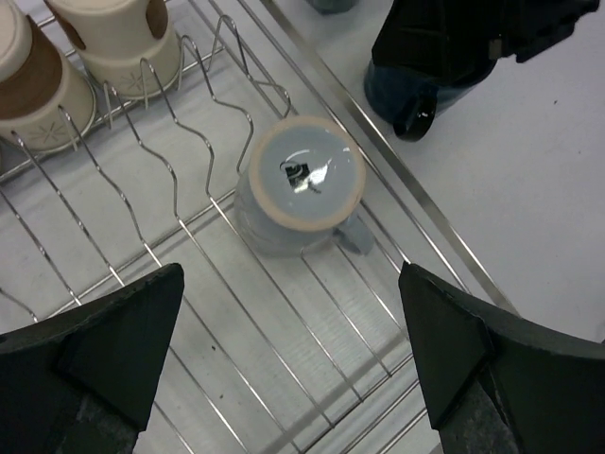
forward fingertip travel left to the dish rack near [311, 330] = 0.063 meters
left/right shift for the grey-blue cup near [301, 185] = 0.005 meters right
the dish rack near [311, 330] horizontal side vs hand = Right
